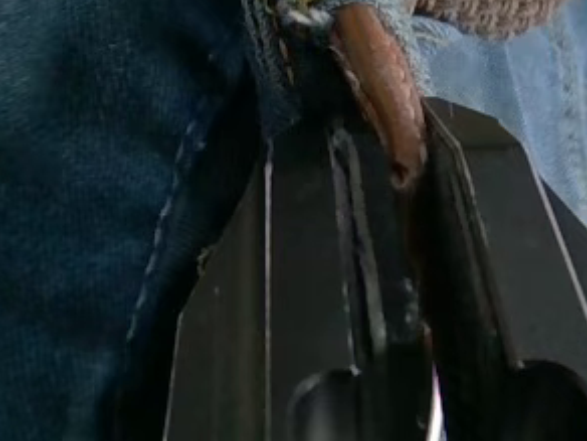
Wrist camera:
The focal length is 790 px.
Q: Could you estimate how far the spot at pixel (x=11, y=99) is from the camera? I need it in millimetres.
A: Around 92 mm.
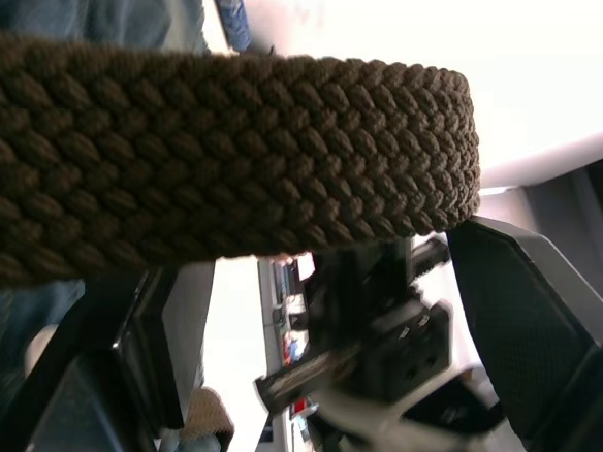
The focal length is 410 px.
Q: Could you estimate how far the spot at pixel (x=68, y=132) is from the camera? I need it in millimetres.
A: Around 52 mm.
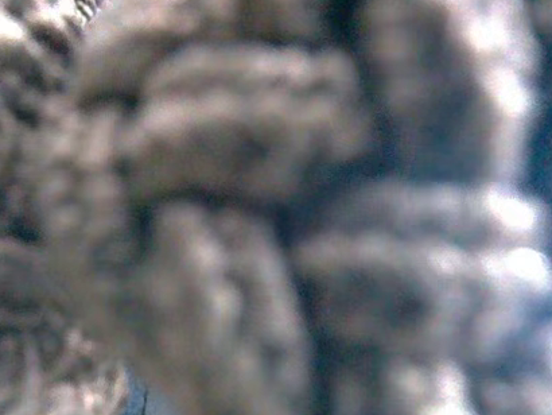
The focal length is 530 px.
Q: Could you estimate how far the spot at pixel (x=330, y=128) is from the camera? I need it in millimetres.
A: Around 69 mm.
